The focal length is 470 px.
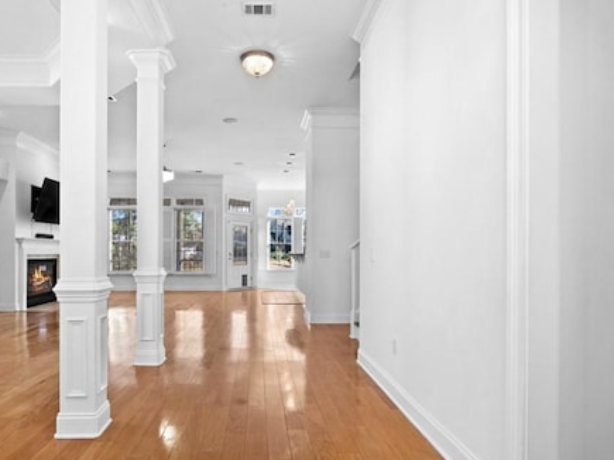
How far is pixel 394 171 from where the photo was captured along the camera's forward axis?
3.46 meters

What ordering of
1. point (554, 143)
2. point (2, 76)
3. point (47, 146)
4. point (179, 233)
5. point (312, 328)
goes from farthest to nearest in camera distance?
point (179, 233) → point (47, 146) → point (312, 328) → point (2, 76) → point (554, 143)

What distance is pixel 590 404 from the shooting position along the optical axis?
77.2 inches

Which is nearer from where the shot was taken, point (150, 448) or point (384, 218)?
point (150, 448)

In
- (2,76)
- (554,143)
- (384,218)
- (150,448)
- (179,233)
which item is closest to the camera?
(554,143)

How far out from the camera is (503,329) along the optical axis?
1.92 m

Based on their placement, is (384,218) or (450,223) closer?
(450,223)

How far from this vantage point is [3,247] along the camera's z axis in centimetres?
766

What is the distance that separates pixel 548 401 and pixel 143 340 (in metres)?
3.38

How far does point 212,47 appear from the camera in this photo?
474cm

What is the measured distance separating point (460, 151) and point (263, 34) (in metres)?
2.84

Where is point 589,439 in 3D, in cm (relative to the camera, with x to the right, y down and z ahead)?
(113, 85, 196)

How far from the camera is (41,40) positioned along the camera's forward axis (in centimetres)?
465

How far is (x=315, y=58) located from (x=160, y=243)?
2.54m

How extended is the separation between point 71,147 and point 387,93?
2276mm

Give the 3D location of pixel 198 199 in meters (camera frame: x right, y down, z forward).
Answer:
(-2.95, -0.81, 12.47)

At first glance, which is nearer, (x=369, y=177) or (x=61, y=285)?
(x=61, y=285)

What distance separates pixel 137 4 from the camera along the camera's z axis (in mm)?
3589

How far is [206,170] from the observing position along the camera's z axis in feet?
38.5

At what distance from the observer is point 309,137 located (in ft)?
23.8

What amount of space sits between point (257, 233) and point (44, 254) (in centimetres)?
630

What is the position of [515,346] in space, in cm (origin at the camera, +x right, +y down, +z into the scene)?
(77, 44, 181)

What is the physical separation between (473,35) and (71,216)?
227 centimetres
